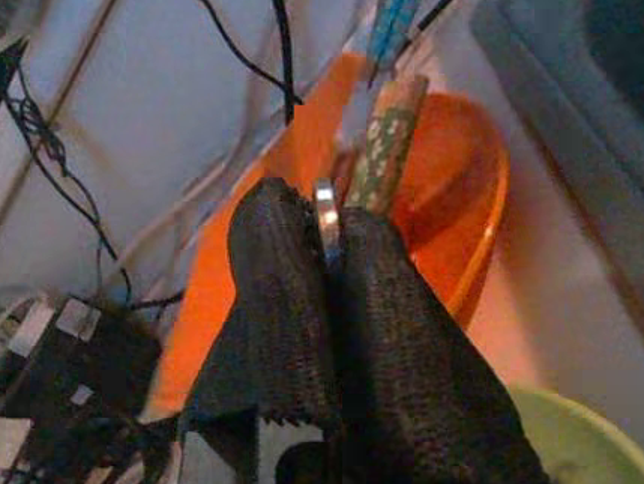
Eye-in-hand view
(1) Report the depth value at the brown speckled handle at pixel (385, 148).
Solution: The camera is 12.2 cm from the brown speckled handle at pixel (385, 148).
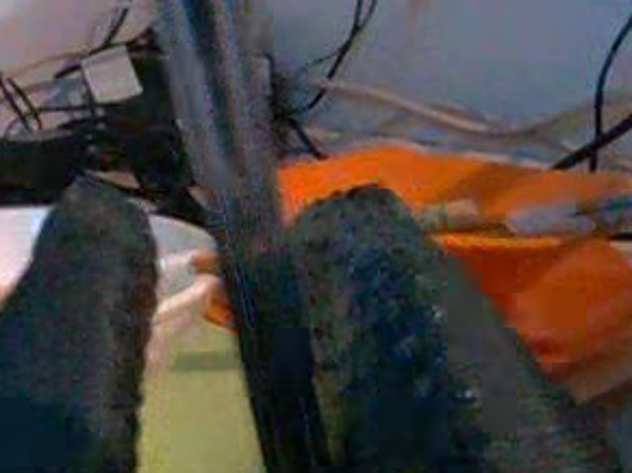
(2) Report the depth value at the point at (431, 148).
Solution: The camera is 64.2 cm from the point at (431, 148).
